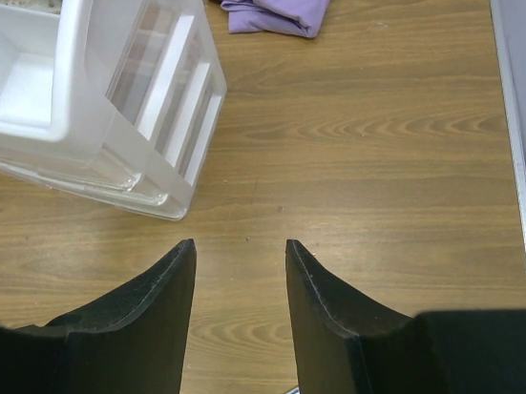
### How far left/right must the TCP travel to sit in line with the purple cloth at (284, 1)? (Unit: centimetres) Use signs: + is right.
+4.2

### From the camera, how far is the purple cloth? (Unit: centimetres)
41.1

